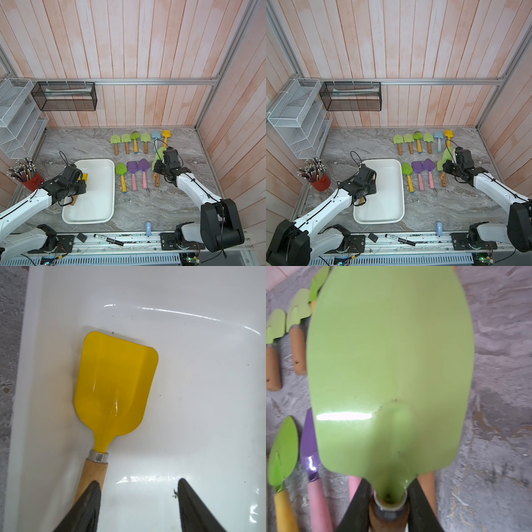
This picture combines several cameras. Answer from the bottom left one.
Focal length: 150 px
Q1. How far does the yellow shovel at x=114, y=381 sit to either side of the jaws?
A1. 0.8 inches left

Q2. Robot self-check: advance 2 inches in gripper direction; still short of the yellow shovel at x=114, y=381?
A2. yes

